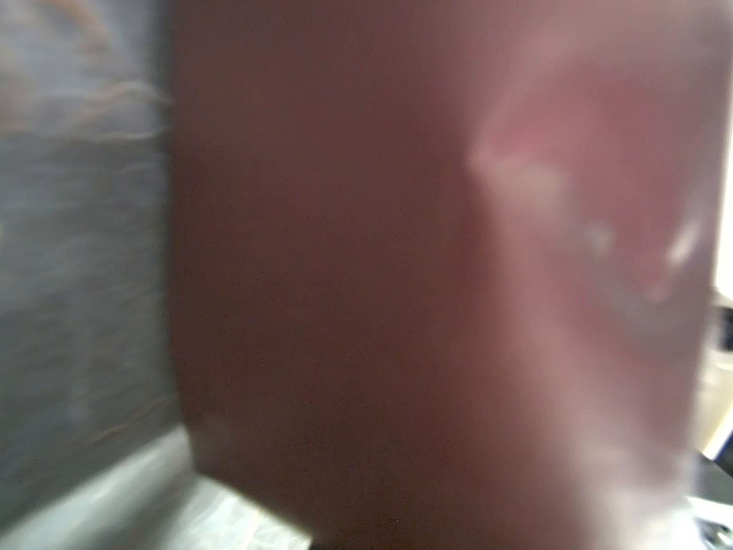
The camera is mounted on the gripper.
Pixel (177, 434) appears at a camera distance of 6.9cm.
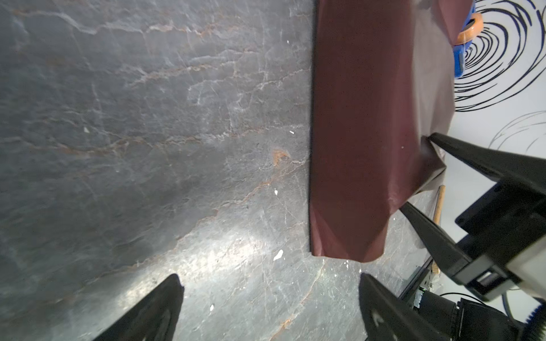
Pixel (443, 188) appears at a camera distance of 52.5cm.
